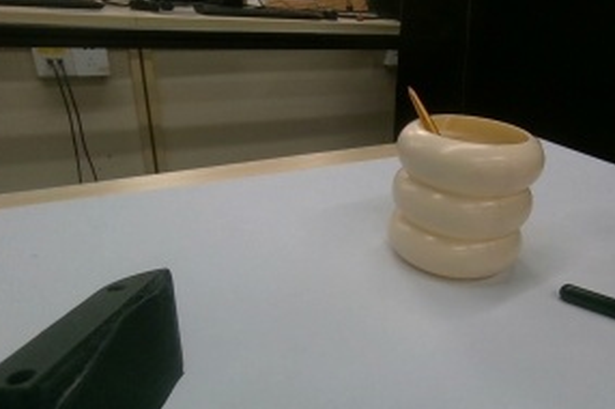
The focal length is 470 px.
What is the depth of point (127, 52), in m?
1.33
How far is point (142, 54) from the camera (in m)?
1.36
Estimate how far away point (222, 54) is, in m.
1.49
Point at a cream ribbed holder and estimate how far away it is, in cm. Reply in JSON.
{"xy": [469, 171], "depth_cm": 29.4}
